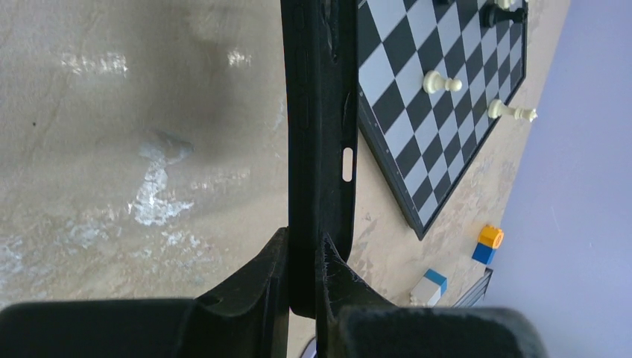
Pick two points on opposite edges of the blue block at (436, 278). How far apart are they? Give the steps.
Real span ~ 3.9 cm
Edge pixels: (428, 269), (445, 288)
Span in pixels = sqrt((445 - 428)**2 + (288 - 269)**2) = 25 px
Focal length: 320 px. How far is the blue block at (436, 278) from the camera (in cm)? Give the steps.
Depth = focal length * real span / span in pixels = 320 * 3.9 / 25 = 49.9 cm
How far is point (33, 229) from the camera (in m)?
0.15
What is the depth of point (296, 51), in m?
0.11
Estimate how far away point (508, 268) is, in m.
0.81
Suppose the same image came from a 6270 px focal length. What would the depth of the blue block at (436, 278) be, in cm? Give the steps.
Depth = focal length * real span / span in pixels = 6270 * 3.9 / 25 = 978.1 cm
